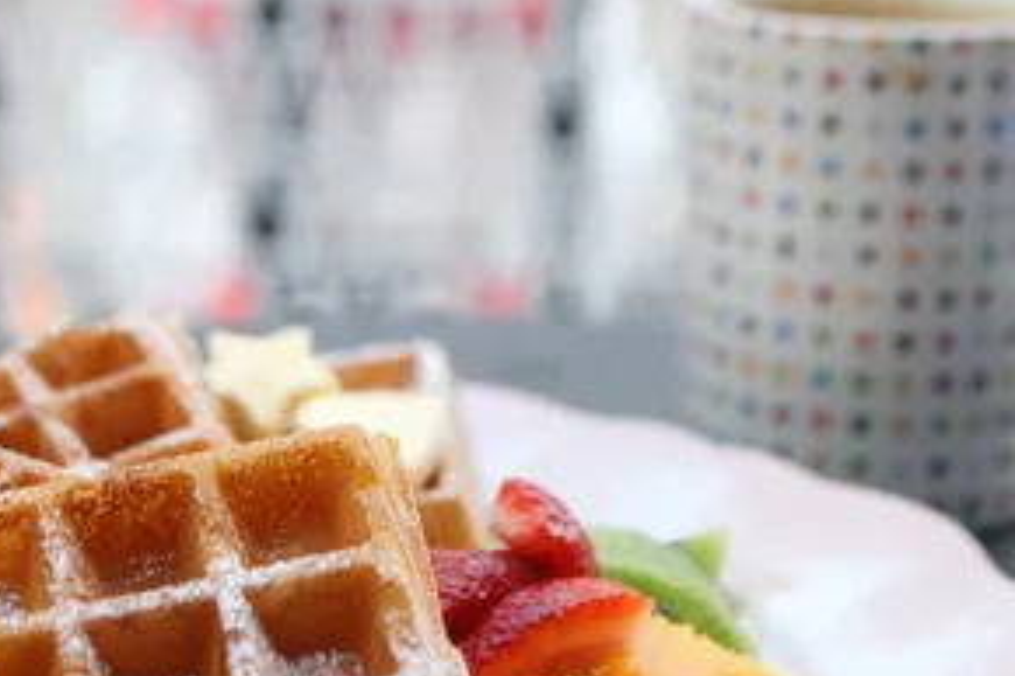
what is distance of the sliced strawberry at (551, 632) to the camera
Answer in inches. Just the number. 27.7
From the camera, how far is the kiwi slice at (670, 583) (inches)? Just the number. 30.0
Would you say the butter pat at (390, 418) lies more than 20 in from where the camera is? yes
Can you tell how far pixel (876, 348) is from the camera (inches)? Just the number. 35.7
Roughly how far is the kiwi slice at (670, 583) from the sliced strawberry at (551, 632) in the actual scene (inches)? Just the number. 2.4
What depth does the camera see pixel (712, 197) at (inches)? Just the number. 36.7
Give the 3D distance separating pixel (712, 197) and the butter pat at (390, 418). Answer in inches. Just the number. 6.3
